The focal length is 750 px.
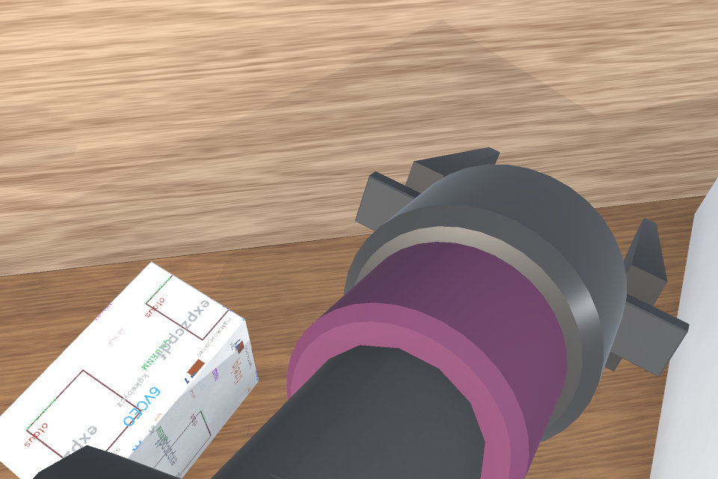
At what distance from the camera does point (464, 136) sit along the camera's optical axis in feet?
2.30

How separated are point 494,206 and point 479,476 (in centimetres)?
6.8

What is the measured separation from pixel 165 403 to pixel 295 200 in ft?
1.30

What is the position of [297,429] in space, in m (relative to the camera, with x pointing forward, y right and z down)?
(0.136, -0.011, 0.034)

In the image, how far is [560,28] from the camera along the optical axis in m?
0.61

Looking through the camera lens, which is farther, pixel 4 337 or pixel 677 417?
pixel 4 337

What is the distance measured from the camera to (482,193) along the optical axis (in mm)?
201

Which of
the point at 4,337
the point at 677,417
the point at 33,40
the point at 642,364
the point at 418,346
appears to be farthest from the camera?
the point at 33,40

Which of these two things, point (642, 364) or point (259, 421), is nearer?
point (642, 364)

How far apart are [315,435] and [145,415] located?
250 millimetres

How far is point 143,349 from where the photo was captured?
14.91 inches

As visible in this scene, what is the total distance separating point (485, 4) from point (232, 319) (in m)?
0.33

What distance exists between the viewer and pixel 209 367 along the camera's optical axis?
0.38m

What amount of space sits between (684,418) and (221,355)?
0.800 ft

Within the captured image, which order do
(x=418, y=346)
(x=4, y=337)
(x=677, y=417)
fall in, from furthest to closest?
(x=4, y=337) → (x=677, y=417) → (x=418, y=346)

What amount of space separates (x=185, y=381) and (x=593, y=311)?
0.780ft

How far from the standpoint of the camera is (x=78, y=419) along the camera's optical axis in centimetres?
35.7

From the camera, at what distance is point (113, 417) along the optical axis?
0.36m

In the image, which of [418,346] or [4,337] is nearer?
[418,346]

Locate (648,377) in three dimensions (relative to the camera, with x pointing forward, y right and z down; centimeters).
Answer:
(45.9, 17.7, 8.4)

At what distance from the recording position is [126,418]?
0.36m

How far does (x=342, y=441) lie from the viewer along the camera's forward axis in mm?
132

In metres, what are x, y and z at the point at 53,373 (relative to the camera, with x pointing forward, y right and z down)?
(0.371, -0.151, 0.066)
